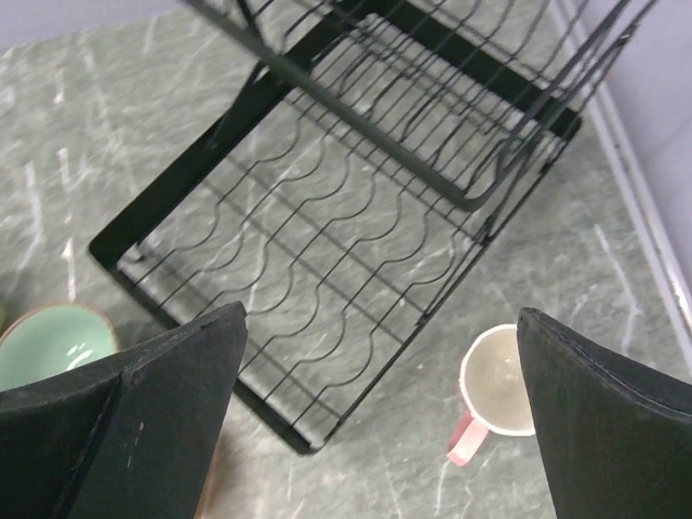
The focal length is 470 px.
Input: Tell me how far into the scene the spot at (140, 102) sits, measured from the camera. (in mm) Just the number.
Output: 579
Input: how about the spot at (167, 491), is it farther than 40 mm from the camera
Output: yes
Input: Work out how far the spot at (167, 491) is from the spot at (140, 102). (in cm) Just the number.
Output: 57
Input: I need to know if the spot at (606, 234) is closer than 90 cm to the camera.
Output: yes
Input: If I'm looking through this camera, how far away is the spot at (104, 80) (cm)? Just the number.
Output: 59
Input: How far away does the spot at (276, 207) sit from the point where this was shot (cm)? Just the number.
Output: 50
